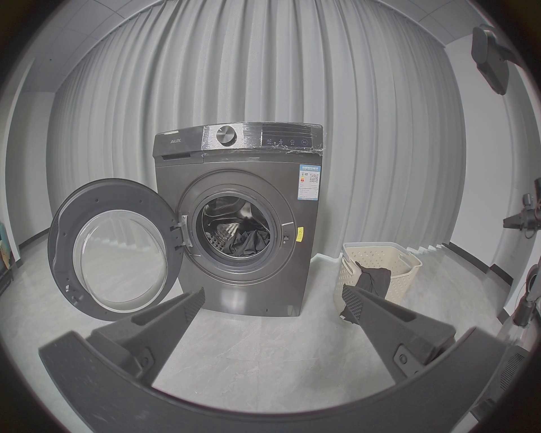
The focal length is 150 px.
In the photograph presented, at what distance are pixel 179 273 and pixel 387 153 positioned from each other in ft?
5.028

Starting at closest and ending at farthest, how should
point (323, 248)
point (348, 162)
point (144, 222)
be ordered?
point (144, 222) < point (348, 162) < point (323, 248)

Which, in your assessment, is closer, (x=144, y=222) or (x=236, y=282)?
(x=144, y=222)

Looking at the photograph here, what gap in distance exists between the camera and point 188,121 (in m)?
0.855

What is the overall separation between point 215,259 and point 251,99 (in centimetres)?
99.3

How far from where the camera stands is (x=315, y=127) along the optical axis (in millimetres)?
394

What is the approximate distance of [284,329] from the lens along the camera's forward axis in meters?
0.588

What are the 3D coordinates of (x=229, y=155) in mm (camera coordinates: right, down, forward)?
(-124, -187, 423)

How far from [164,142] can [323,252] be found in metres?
1.266

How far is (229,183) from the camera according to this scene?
18.37 inches

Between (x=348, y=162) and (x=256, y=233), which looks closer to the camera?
(x=256, y=233)

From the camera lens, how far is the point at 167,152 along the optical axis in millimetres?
415

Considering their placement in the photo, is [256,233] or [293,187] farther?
[256,233]

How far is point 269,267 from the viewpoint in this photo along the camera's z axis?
55.1cm

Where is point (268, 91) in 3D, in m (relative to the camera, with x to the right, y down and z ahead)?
(-0.014, -0.816, 0.780)

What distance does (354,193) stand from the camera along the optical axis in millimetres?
1023

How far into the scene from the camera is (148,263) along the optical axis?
1.252ft

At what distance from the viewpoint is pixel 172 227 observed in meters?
0.460

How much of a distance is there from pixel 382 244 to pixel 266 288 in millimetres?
684

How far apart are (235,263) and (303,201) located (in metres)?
0.377

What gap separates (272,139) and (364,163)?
88.1 centimetres

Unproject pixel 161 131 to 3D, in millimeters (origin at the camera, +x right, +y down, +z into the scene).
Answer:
(-798, -621, 833)

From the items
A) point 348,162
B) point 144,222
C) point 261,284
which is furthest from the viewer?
point 348,162
